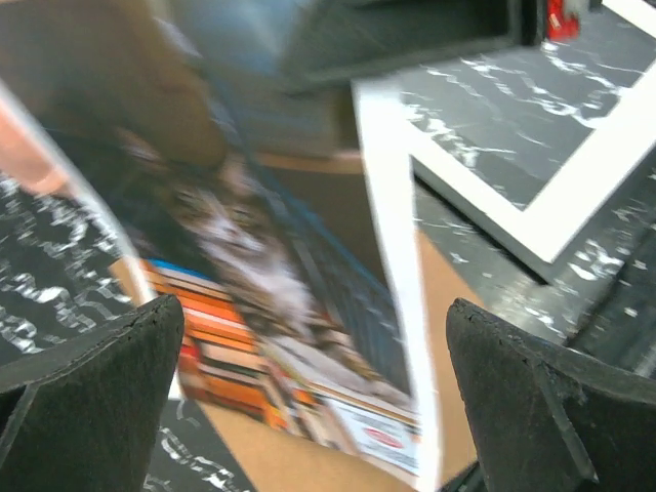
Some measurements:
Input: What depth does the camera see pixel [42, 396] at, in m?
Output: approximately 0.072 meters
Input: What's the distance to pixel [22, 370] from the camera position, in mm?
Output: approximately 82 millimeters
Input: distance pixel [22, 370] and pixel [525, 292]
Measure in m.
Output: approximately 0.467 meters
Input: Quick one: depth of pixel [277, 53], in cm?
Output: approximately 17.4 centimeters
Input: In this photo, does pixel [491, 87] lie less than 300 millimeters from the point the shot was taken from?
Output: no
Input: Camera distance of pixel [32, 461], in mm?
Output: approximately 70 millimeters
